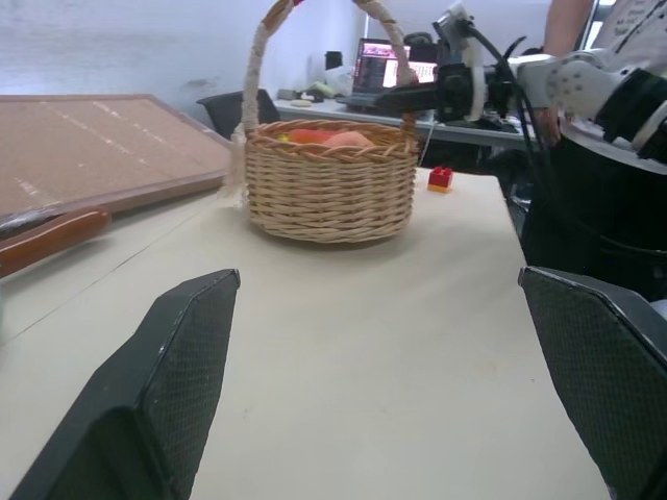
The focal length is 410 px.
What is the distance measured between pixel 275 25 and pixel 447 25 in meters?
0.171

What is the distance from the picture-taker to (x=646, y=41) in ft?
1.969

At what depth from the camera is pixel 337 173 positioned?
0.388m

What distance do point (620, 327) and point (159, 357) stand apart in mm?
74

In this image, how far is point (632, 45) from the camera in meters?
0.656

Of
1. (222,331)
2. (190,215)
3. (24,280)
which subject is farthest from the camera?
(190,215)

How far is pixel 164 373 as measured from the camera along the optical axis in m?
0.062

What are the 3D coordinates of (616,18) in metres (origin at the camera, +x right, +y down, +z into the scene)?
(0.526, -0.437, 0.741)

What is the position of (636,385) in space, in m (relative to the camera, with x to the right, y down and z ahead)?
(0.047, 0.021, 0.063)

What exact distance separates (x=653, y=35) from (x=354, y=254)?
563 mm

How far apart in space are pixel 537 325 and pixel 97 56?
88.8 centimetres

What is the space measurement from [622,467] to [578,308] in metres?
0.027

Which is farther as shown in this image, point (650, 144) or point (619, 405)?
point (650, 144)

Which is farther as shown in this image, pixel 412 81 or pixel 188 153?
pixel 188 153

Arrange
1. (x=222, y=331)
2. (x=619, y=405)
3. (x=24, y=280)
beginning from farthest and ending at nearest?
(x=24, y=280), (x=222, y=331), (x=619, y=405)

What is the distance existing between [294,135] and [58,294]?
0.308 meters

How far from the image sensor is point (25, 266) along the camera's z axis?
333mm

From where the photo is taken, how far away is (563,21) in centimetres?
80.2

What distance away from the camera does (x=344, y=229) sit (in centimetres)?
41.6

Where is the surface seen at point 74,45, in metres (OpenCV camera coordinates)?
(-0.443, -0.361, 0.695)

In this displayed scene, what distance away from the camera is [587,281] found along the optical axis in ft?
0.271

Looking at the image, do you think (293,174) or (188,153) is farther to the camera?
(188,153)

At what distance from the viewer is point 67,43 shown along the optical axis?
0.683 metres
